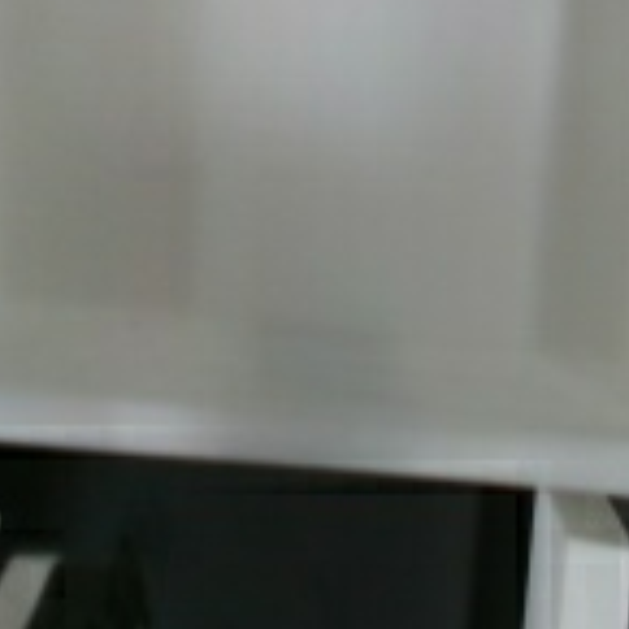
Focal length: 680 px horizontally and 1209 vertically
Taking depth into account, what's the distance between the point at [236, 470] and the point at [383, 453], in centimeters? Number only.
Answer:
13
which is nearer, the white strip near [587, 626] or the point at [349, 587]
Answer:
white strip near [587, 626]
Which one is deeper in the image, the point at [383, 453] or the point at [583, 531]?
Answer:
point at [583, 531]
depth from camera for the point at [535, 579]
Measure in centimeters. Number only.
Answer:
22
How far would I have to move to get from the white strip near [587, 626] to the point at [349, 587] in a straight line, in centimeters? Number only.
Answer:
8
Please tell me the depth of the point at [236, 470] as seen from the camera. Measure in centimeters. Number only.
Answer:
23
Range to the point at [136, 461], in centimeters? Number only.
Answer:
23
